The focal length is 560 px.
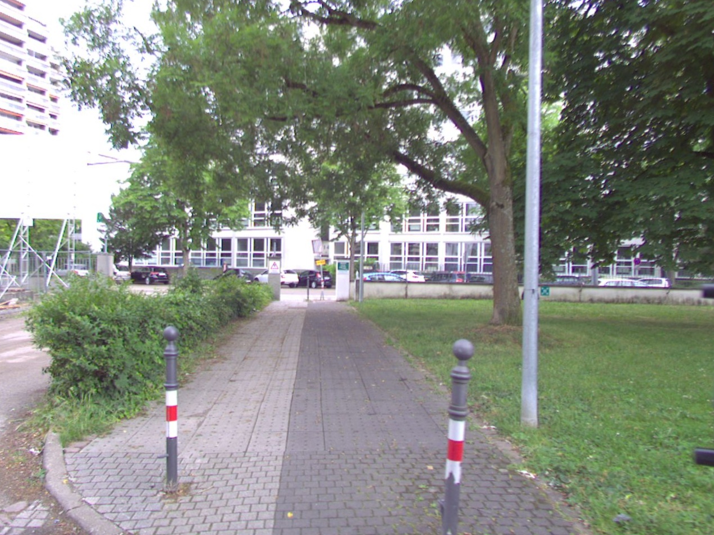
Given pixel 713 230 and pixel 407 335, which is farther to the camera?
pixel 713 230

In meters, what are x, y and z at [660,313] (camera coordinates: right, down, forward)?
(9.48, 1.40, 18.77)

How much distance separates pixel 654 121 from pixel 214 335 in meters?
12.0

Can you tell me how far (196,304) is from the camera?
8.60 metres

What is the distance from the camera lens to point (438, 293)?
25015mm

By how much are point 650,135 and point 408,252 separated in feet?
140

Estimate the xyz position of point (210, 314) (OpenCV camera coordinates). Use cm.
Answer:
(-246, 77, 917)

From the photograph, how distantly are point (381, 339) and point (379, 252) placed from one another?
45600mm

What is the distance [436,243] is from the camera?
57468 mm

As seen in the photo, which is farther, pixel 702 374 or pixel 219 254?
pixel 219 254

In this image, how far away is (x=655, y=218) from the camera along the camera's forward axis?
13675 mm

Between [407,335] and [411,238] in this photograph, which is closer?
[407,335]

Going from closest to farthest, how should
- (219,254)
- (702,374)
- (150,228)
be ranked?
1. (702,374)
2. (150,228)
3. (219,254)

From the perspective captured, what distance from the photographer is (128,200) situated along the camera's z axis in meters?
40.5

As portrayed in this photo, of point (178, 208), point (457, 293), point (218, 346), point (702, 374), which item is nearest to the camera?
point (702, 374)

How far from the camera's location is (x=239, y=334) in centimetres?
988

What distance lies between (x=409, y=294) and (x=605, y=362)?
17.1 meters

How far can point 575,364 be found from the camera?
7.48 m

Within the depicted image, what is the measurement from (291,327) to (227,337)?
213 centimetres

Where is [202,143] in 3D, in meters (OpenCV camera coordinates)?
(-2.56, -1.99, 9.04)

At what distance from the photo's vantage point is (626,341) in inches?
394

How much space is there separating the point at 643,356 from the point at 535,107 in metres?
5.14

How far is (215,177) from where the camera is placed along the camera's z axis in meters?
14.3
